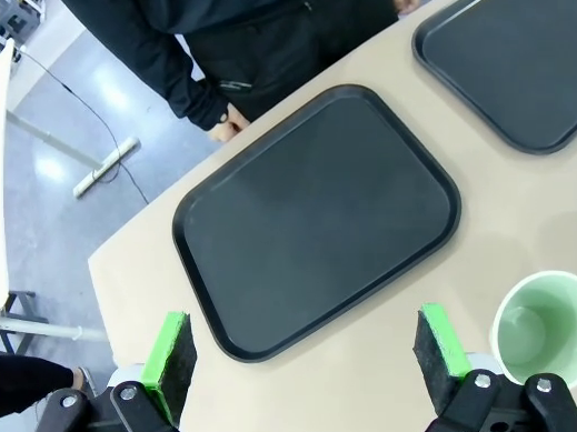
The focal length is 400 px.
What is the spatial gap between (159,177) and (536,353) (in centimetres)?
180.1

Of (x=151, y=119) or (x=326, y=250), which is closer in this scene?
(x=326, y=250)

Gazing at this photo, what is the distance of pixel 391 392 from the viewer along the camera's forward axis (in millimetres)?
403

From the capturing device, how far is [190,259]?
549 mm

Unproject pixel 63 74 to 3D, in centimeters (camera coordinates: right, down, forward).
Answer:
(-176.5, -108.7, 267.3)

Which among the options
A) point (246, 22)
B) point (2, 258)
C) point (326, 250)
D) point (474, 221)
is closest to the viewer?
point (474, 221)

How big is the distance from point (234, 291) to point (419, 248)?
23.9 cm

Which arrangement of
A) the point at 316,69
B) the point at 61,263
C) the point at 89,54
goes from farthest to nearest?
the point at 89,54, the point at 61,263, the point at 316,69

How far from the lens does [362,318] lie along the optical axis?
17.39 inches

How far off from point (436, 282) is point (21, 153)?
3174 millimetres

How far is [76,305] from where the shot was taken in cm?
187.1

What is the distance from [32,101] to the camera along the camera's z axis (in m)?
2.791

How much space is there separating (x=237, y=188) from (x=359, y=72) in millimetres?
239

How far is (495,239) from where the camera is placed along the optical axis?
1.337 feet

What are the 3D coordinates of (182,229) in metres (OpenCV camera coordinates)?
(-0.154, 0.020, 0.574)

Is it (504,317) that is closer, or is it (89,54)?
(504,317)

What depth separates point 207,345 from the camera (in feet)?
1.660

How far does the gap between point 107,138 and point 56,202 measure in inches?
21.14

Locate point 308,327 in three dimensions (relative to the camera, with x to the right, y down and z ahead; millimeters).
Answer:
(23, 130, 460)

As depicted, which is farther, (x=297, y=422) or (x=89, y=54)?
(x=89, y=54)

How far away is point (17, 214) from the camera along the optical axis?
239.7cm

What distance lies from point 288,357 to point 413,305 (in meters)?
0.158

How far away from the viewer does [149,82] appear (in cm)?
61.5
